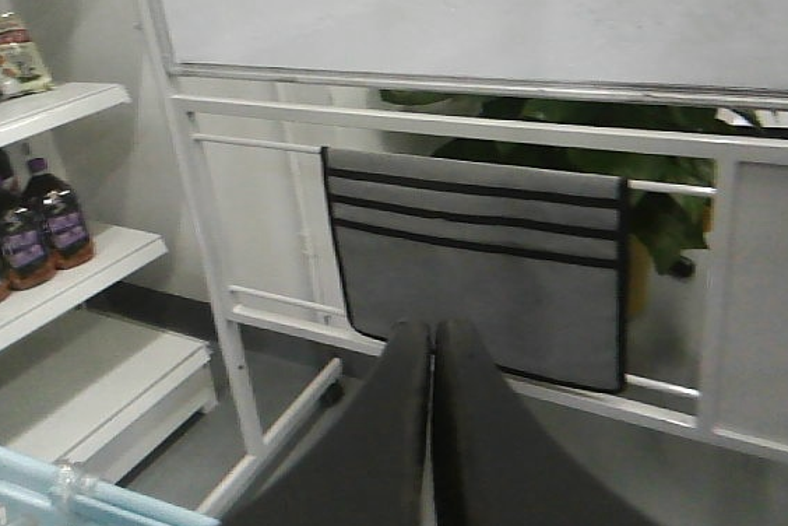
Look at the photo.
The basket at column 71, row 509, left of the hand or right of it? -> Left.
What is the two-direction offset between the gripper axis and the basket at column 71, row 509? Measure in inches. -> Left: 6.1 inches and down: 6.5 inches.
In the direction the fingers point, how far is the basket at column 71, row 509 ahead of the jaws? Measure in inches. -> Approximately 5.3 inches.
